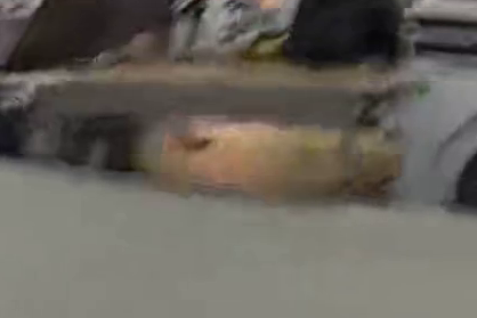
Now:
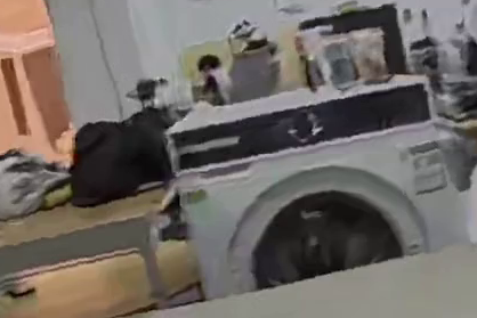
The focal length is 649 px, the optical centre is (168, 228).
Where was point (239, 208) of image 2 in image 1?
[462, 114]
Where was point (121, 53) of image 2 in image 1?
out of view
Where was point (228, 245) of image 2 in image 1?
[437, 151]
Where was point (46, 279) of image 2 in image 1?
[229, 134]
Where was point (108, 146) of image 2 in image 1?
[339, 8]
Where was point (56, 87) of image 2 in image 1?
out of view
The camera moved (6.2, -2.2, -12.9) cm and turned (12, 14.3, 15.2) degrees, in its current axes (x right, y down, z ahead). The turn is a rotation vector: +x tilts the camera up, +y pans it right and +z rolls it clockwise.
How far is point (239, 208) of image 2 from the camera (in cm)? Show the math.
Match in image 1: (462, 114)
Lens distortion: too large to triangulate
Estimated depth: about 141.2 cm
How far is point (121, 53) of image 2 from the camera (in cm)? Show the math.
Match in image 1: out of view, so can't triangulate
Estimated depth: about 621.2 cm
